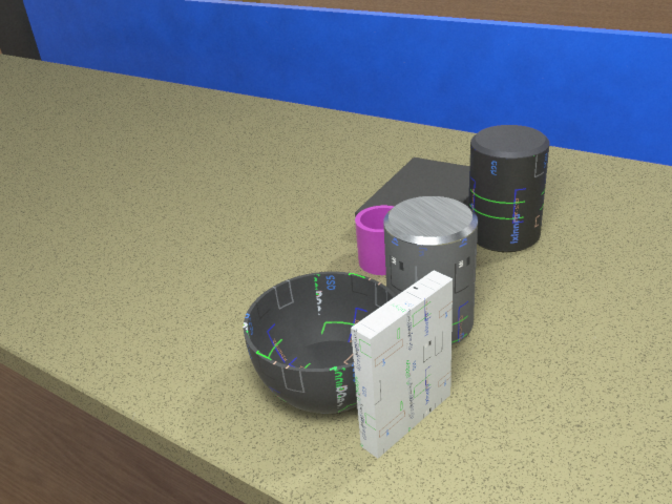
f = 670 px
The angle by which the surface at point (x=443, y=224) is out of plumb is 90 degrees.
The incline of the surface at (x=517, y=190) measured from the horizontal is 90 degrees.
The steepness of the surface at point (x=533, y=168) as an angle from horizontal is 90 degrees.
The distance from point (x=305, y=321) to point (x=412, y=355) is 5 inches.
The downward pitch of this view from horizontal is 32 degrees.
